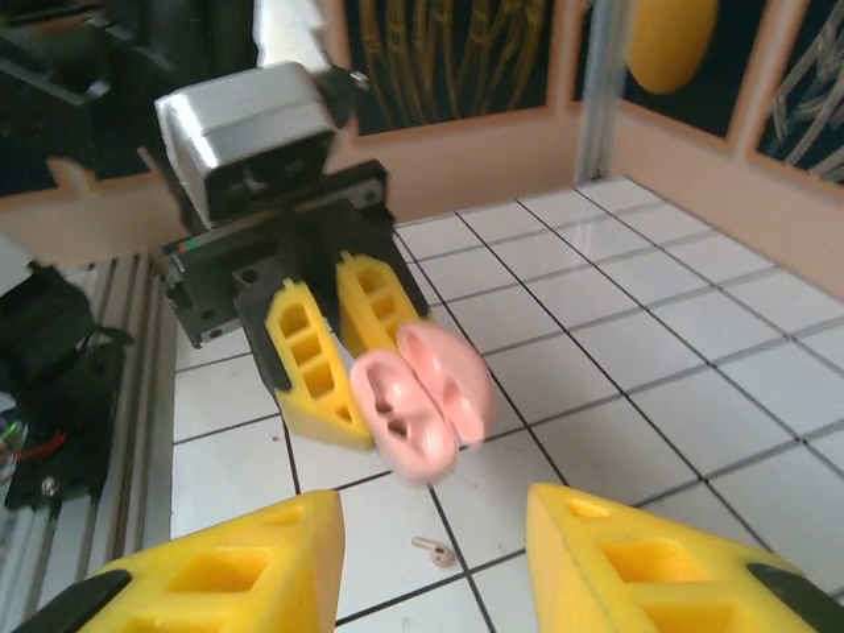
[request] Pulling the tile @ column 599, row 445 to centre it in the picture: is the leading edge its right or left side?
[reply] Left
[request] If this photo were flipped upside down, would the earbud @ column 443, row 557 appear below the tile @ column 599, row 445?
[reply] No
[request] Of the two ends of the x-interval covering the earbud @ column 443, row 557 and the tile @ column 599, row 445, which, left or right, is set by the earbud @ column 443, row 557?
[reply] Left
